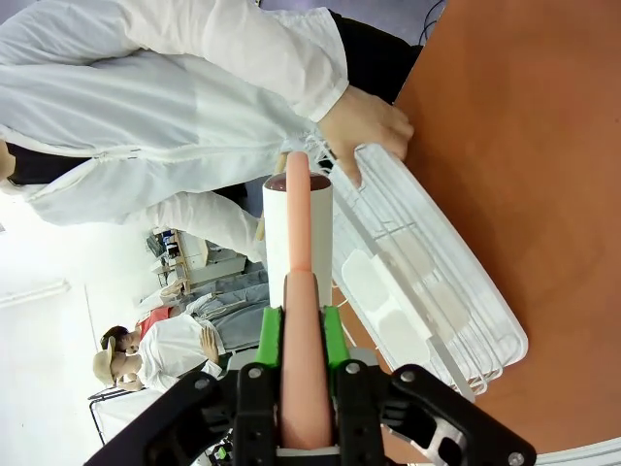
What is the depth value of pixel (480, 235)? Use m.
about 0.44 meters
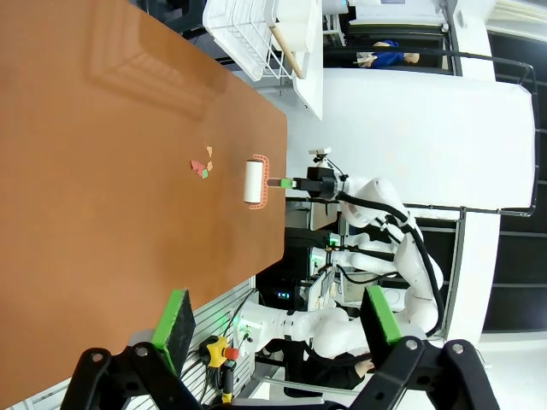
What is the depth value of pixel (354, 16)? Use m.
about 2.47 meters
